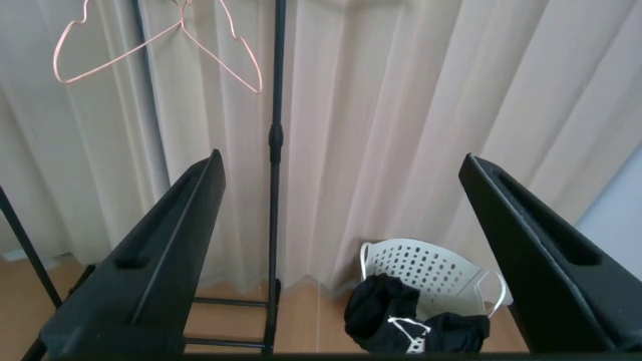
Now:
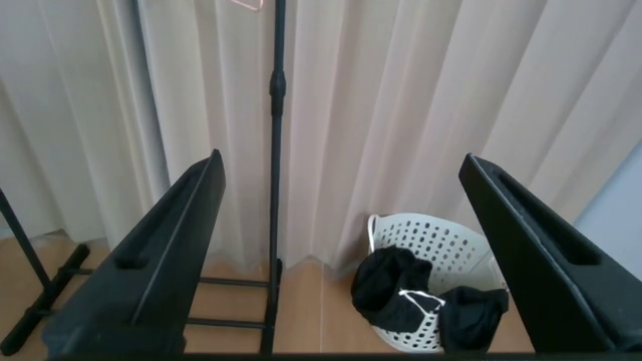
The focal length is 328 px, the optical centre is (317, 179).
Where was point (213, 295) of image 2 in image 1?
[213, 314]
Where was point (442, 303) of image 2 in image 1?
[428, 329]
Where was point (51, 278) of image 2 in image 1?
[63, 298]
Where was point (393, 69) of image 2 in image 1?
[383, 114]
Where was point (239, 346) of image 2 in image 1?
out of view
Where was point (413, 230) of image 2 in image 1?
[405, 253]
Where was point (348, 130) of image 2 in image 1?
[342, 166]
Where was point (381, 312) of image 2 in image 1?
[371, 338]
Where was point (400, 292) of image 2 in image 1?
[389, 319]
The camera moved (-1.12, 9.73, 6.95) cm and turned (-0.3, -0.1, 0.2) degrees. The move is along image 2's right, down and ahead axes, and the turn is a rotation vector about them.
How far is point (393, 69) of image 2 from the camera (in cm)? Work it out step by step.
Same point in image 1: (383, 114)
Lens distortion: small
Corrected for the turn = (383, 114) rotated by (0.3, 0.1, -0.2) degrees = (383, 112)
Disparity in y = 112 − 69 = 43 px
Pixels from centre = 112 − 179 = -67 px
Depth = (focal length × move down − pixels from centre × move ahead) ÷ disparity = (328 × 9.73 − (-67) × 6.95) ÷ 43 = (3191.44 − (-465.65)) ÷ 43 = 3657.09 ÷ 43 = 85.0 cm
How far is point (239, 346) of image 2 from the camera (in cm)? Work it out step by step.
Same point in image 1: out of view, so can't triangulate
Estimated depth ≈ 105.5 cm
